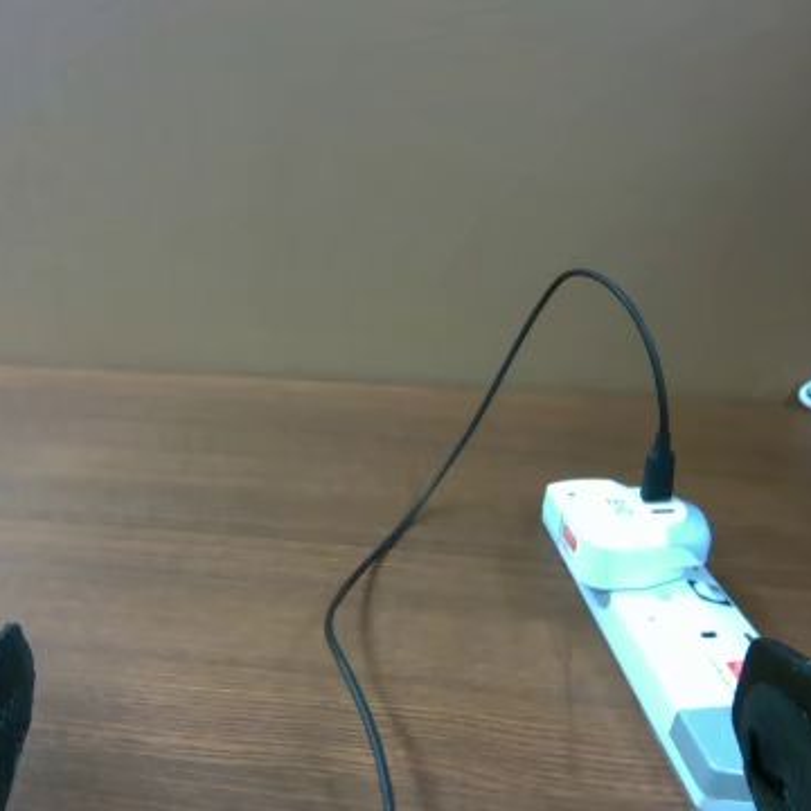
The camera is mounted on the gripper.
[request] Were the white adapter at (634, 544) moved across to the gripper's other side, would it appear right of the gripper in the image?
[reply] no
[request] To separate the white adapter from the gripper, is it good advice to move the white adapter toward the camera image's right?
[reply] yes
